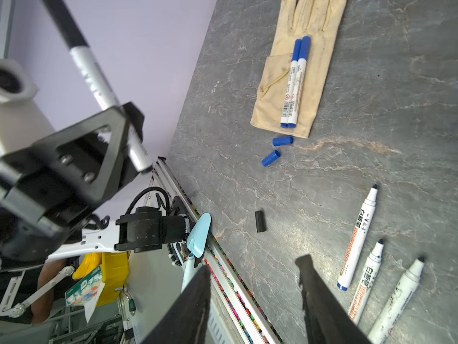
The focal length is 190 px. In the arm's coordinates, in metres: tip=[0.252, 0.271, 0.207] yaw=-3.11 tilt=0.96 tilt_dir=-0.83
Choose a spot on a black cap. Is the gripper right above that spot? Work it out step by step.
Black cap: at (260, 221)
Going straight down, the gripper lands at: (359, 235)
Offset right in the image ≈ -0.158 m
Offset up in the image ≈ 0.010 m
Image right, in the arm's axes = (cos(yaw), sin(yaw)) = (cos(-3.11), sin(-3.11)) = (-1.000, -0.032)
Image up, in the arm's axes = (-sin(yaw), cos(yaw)) = (0.032, -1.000)
Move = offset right · image right + offset up · image up = -0.158 · (-1.000, -0.032) + 0.010 · (0.032, -1.000) = (0.158, -0.005) m
New position = tip + move = (0.252, 0.271) + (0.158, -0.005) = (0.410, 0.266) m
Distance to move = √(0.158² + (-0.005)²) = 0.158 m
Lined up (within 0.02 m)? 0.158 ≥ 0.02, so no
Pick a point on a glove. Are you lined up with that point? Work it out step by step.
Glove: at (275, 89)
Going straight down, the gripper lands at: (359, 235)
Offset right in the image ≈ -0.119 m
Offset up in the image ≈ 0.231 m
Image right, in the arm's axes = (cos(yaw), sin(yaw)) = (cos(-3.11), sin(-3.11)) = (-1.000, -0.032)
Image up, in the arm's axes = (-sin(yaw), cos(yaw)) = (0.032, -1.000)
Move = offset right · image right + offset up · image up = -0.119 · (-1.000, -0.032) + 0.231 · (0.032, -1.000) = (0.126, -0.227) m
New position = tip + move = (0.252, 0.271) + (0.126, -0.227) = (0.378, 0.044) m
Distance to move = √(0.126² + (-0.227)²) = 0.260 m
Lined up (within 0.02 m)? 0.260 ≥ 0.02, so no
